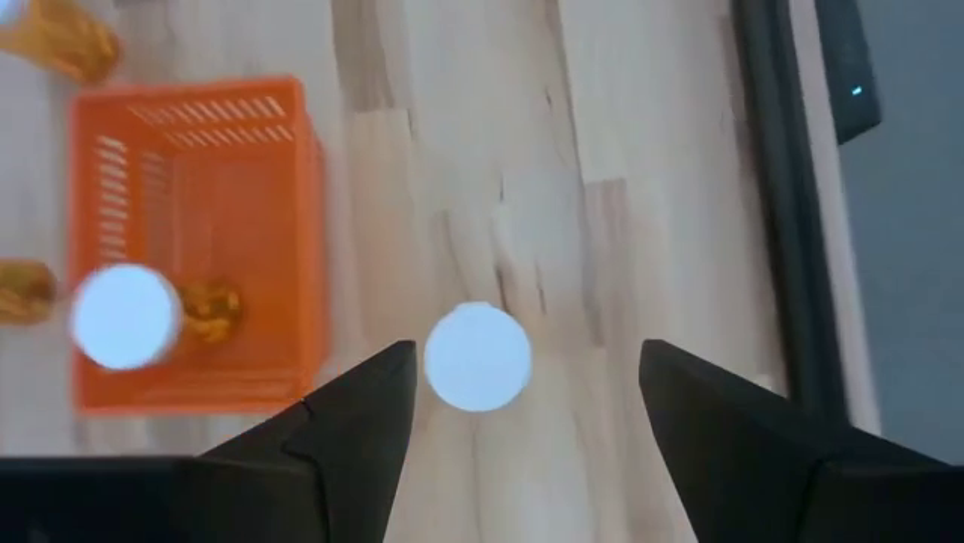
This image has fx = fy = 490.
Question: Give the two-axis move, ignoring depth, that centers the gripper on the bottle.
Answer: left by 0.5 inches and down by 1.9 inches

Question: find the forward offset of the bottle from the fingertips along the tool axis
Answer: 3.3 inches

